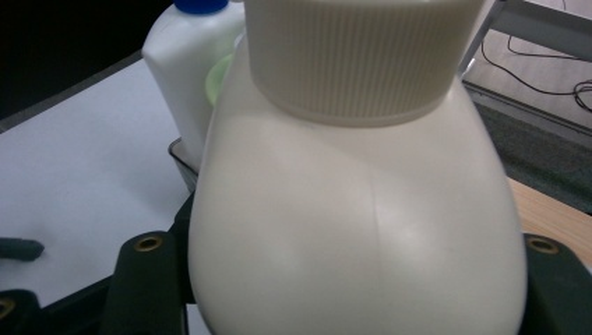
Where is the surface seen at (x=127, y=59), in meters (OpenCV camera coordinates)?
(-0.805, -0.517, 1.448)

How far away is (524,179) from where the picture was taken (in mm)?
1187

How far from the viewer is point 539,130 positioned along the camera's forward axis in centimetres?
134.0

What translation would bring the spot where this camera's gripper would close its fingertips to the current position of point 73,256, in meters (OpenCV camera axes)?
(-0.237, 0.085, 0.197)

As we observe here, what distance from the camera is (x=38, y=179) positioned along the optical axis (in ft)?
1.19

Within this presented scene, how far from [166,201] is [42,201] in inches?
5.55

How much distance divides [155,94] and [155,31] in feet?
0.93

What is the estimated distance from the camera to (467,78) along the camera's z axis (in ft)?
5.05

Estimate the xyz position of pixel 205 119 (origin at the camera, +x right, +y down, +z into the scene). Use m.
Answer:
(-0.072, -0.038, 0.245)

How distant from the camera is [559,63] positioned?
1651 mm

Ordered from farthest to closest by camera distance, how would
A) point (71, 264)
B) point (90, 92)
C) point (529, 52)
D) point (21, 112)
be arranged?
point (529, 52) → point (21, 112) → point (90, 92) → point (71, 264)

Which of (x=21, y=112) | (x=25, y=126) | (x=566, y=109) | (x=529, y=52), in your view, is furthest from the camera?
(x=529, y=52)

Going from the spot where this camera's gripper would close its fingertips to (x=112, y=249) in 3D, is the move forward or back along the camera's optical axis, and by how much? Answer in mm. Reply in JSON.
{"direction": "forward", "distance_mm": 203}

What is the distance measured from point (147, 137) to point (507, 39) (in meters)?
2.11

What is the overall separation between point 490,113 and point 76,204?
1.59m

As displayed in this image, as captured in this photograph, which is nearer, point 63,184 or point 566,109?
point 63,184

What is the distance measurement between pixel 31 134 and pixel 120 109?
113mm

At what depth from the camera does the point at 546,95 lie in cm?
148.7

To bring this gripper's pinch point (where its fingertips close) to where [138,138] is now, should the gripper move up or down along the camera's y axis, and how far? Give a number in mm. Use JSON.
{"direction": "up", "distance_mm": 44}

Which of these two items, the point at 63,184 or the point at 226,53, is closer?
the point at 226,53

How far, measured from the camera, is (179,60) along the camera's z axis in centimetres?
20.1

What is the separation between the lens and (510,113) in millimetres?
1399

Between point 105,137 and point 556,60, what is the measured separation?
217.9 centimetres

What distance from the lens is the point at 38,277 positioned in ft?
0.97

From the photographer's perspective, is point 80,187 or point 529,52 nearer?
point 80,187

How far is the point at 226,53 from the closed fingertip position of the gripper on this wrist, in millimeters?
144

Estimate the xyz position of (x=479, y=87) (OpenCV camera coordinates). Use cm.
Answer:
(91.8, -39.8, 150.4)
